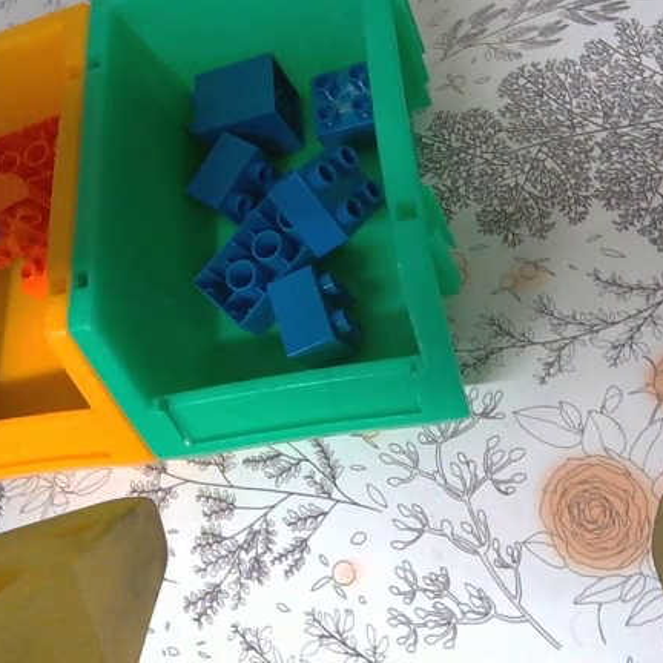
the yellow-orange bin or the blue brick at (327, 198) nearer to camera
blue brick
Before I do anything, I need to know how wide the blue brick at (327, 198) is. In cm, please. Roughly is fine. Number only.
4
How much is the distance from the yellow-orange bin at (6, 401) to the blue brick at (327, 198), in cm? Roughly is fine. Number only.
19
